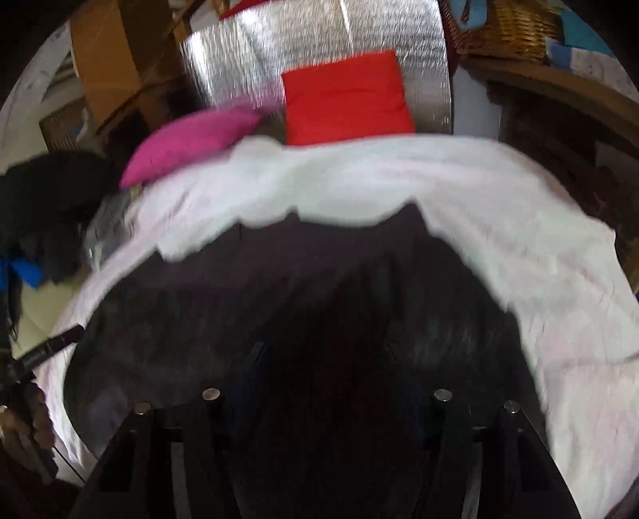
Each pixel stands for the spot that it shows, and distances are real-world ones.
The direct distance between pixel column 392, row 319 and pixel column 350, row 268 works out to 7.2 cm.
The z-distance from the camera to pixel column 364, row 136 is 57.1 cm.
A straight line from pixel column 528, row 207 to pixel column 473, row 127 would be 70.9 cm long.
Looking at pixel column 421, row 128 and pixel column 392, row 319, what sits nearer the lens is pixel column 392, row 319.
